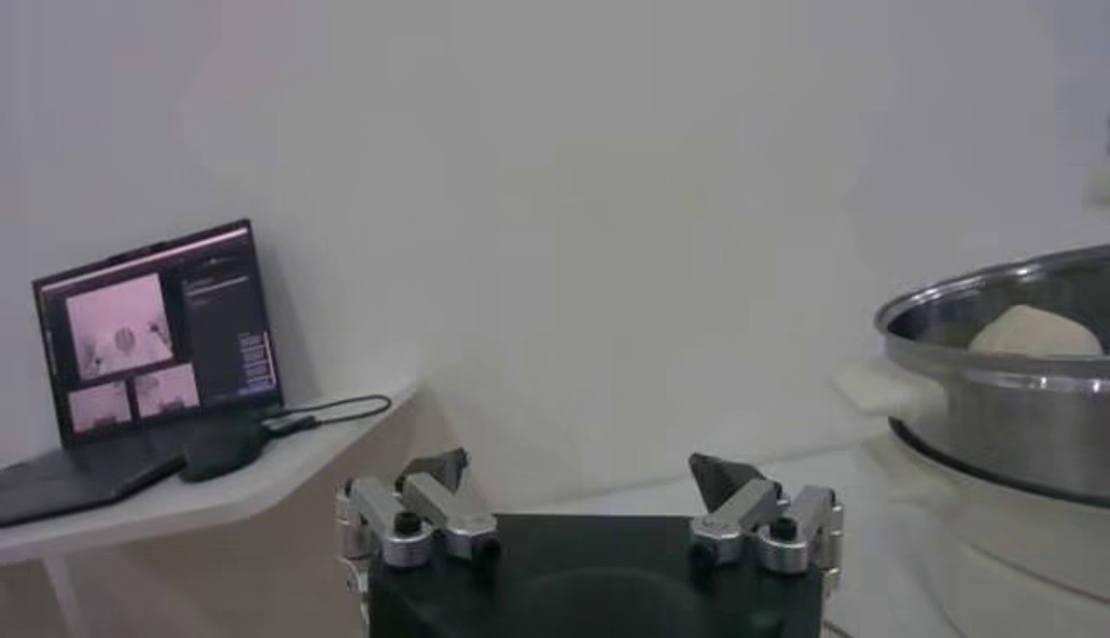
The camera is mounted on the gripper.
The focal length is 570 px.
Check the length of the handle. Around 70mm
need distance the handle @ x=888, y=390 to the laptop @ x=151, y=318 Around 872mm
